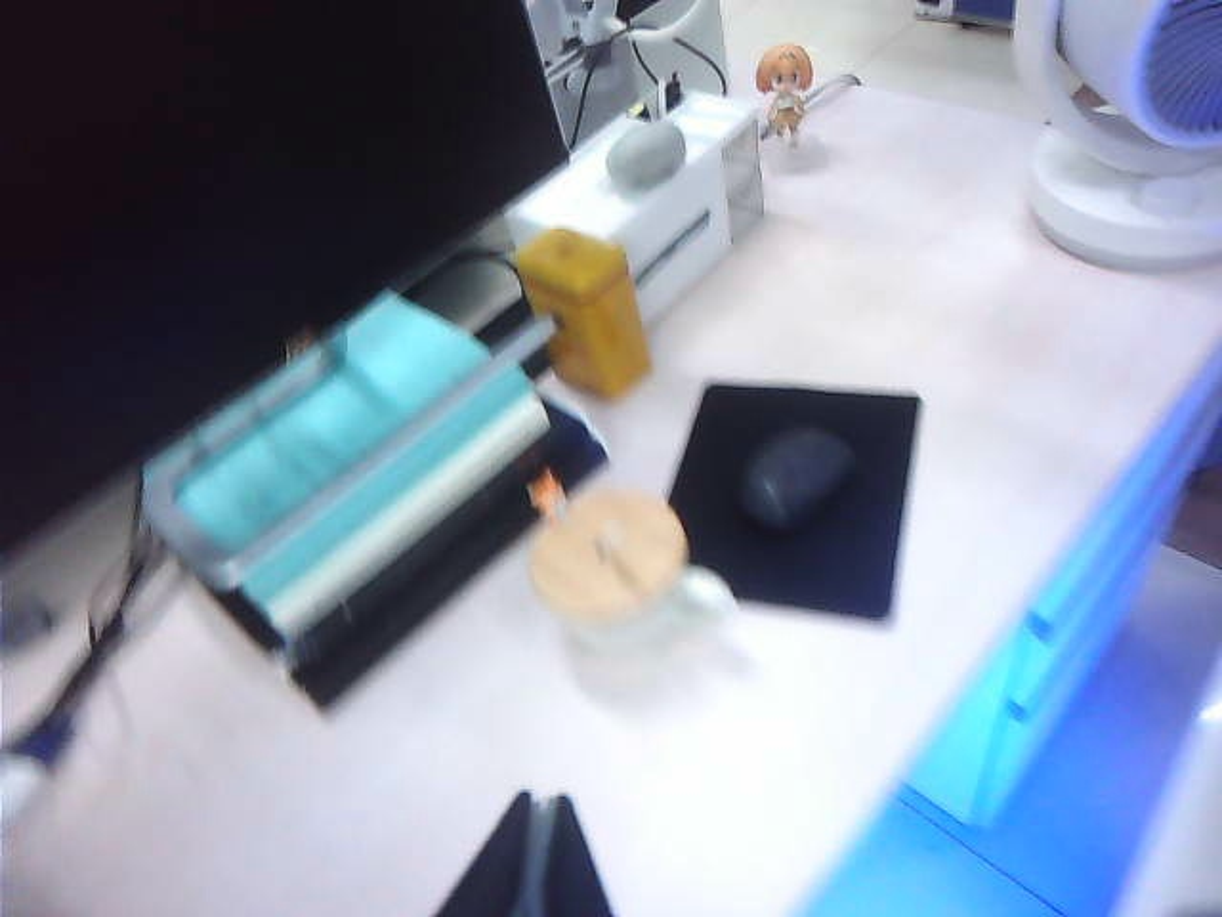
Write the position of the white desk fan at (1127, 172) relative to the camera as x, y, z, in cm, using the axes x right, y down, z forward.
(42.8, -24.6, 74.5)
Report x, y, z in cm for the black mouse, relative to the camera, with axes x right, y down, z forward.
(12.3, 0.6, 63.3)
